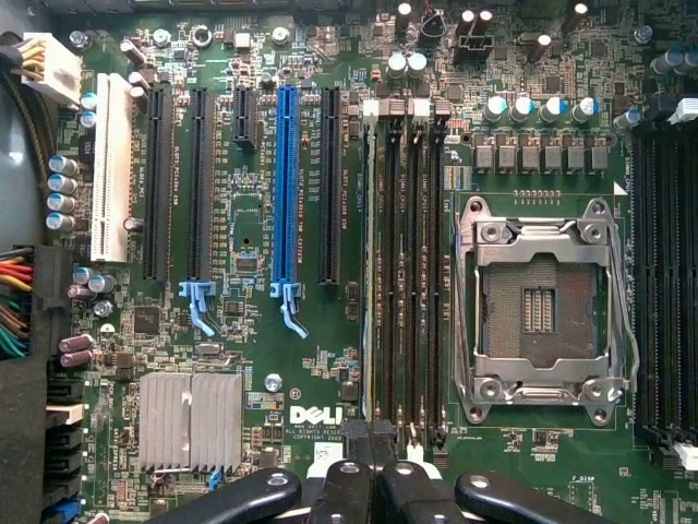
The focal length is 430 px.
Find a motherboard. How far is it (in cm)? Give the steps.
Pixel: (335, 218)
Opposite edges: (74, 262), (640, 262)
Size in the image = 640 − 74 = 566 px
Physical size ≈ 26.5 cm
Distance from the camera = focal length × physical size / size in the image = 430 × 26.5 / 566 = 20.1 cm
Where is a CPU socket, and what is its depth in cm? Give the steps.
Pixel: (543, 333)
Opposite edges: (544, 404), (547, 219)
Size in the image = √((547 − 544)² + (404 − 219)²) = 185 px
Physical size ≈ 8.3 cm
Distance from the camera = focal length × physical size / size in the image = 430 × 8.3 / 185 = 19.3 cm
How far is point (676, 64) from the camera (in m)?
0.192
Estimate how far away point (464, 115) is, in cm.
20.1
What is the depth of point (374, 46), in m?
0.204
